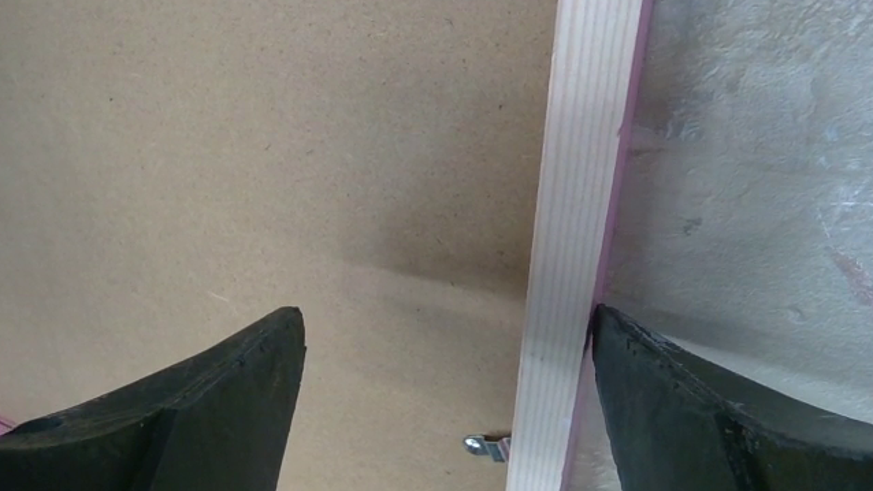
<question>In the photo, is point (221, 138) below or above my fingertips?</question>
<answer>Above.</answer>
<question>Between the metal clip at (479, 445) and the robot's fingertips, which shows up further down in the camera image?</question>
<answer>The metal clip at (479, 445).</answer>
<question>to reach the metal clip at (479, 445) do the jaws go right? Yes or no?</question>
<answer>Yes.</answer>
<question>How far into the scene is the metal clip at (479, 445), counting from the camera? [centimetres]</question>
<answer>18.8 cm.</answer>
